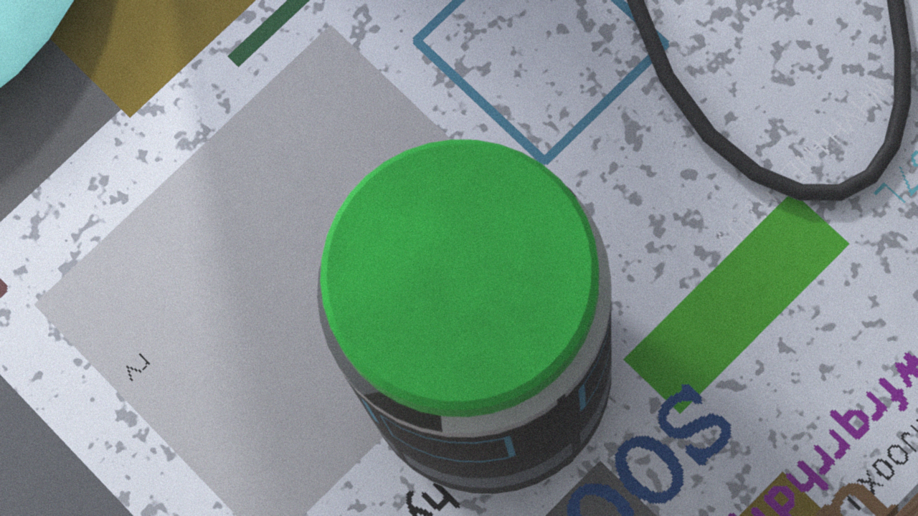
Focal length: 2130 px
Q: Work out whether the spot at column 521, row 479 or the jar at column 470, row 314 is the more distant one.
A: spot at column 521, row 479
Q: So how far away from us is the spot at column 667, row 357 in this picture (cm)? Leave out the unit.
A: 71.9
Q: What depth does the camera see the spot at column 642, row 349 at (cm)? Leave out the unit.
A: 72.0
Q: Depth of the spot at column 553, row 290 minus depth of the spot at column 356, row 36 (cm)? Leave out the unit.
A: -18.0
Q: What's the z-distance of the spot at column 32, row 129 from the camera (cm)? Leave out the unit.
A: 75.6
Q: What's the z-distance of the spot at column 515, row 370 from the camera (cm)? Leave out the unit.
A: 57.1
